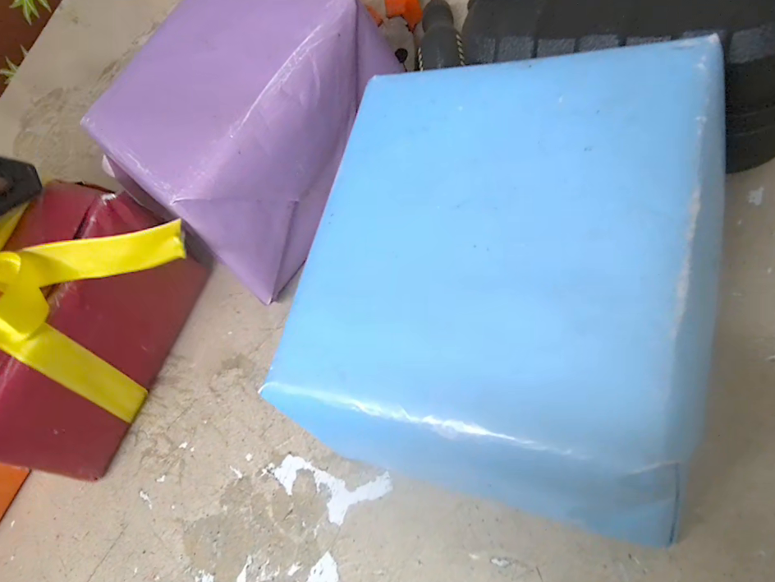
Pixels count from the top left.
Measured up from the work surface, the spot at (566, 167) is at 80 mm.
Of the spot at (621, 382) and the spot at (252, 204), the spot at (621, 382) is higher.
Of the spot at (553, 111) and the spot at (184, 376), the spot at (184, 376) is lower.
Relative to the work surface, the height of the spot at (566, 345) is 79 mm.
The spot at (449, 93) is 80 mm above the work surface.
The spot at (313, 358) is 79 mm above the work surface.
